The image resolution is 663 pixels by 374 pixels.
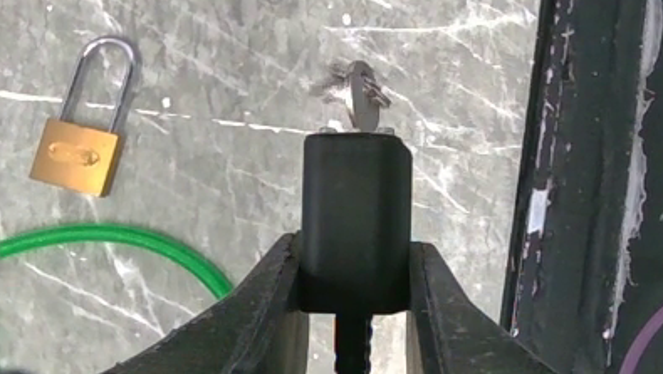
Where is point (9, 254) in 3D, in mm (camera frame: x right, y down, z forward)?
(-225, 47, 530)

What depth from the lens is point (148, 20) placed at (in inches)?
21.42

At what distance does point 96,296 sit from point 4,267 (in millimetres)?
74

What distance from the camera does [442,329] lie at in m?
0.096

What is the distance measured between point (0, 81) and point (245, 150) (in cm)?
19.9

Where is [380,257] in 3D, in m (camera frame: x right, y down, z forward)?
(0.008, 0.012, 0.120)

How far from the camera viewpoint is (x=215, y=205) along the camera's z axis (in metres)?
0.517

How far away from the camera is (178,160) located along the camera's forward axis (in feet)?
1.727

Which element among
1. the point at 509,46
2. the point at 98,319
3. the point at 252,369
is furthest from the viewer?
the point at 98,319

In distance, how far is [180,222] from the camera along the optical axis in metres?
0.520

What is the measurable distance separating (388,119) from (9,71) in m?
0.289

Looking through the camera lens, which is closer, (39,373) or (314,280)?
(314,280)

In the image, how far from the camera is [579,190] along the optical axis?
1.539 feet

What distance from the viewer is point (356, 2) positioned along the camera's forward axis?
1.691 ft

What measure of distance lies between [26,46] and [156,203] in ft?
0.530

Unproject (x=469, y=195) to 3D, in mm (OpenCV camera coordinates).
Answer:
(94, 5, 485)

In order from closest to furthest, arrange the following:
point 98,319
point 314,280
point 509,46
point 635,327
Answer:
point 314,280, point 635,327, point 509,46, point 98,319

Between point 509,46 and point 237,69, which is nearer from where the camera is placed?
point 509,46

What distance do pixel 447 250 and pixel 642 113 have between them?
0.159 meters

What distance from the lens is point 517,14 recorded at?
49.3 cm

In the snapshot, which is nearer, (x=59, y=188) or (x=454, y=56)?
(x=454, y=56)

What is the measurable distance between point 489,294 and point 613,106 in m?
0.151

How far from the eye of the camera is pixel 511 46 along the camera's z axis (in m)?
0.491
